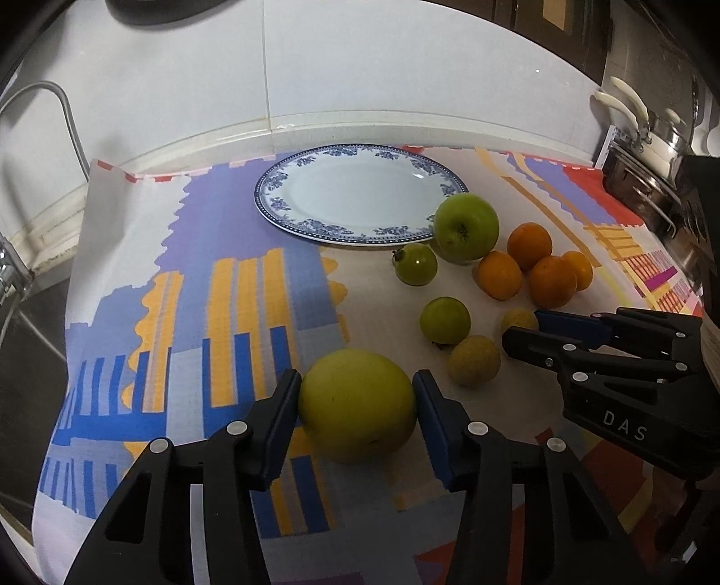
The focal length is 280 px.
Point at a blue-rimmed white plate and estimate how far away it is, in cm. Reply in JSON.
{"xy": [360, 155], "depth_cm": 31.8}
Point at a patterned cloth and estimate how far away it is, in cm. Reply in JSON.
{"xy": [234, 279], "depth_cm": 18.8}
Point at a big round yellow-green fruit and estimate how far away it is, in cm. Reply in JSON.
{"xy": [357, 405], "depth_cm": 9.3}
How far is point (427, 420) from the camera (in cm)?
9.1
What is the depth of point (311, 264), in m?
0.199
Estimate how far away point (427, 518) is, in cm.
9.9
